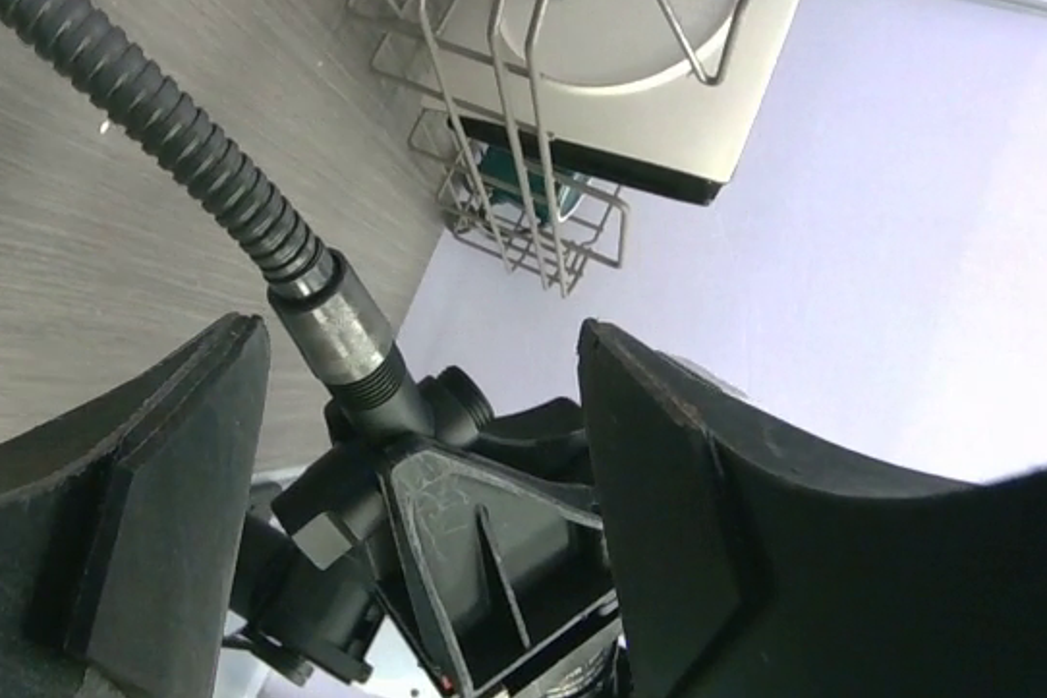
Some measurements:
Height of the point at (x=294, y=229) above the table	17.7 centimetres.
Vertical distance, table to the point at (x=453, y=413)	20.7 centimetres.
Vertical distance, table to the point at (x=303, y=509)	18.4 centimetres.
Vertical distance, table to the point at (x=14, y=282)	0.0 centimetres.
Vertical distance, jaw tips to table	20.9 centimetres.
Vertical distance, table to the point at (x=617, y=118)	18.3 centimetres.
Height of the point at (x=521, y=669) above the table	24.9 centimetres.
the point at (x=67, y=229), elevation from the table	0.0 centimetres.
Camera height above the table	25.0 centimetres.
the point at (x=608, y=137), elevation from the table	18.2 centimetres.
